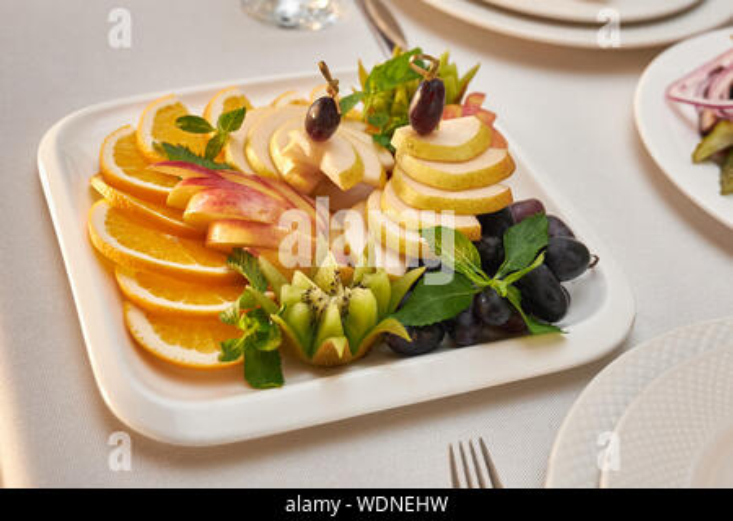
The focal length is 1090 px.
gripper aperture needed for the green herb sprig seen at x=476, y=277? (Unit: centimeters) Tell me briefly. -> The green herb sprig seen at x=476, y=277: about 8.8cm.
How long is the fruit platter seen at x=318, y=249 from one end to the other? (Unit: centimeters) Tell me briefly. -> My estimate is 29.7cm.
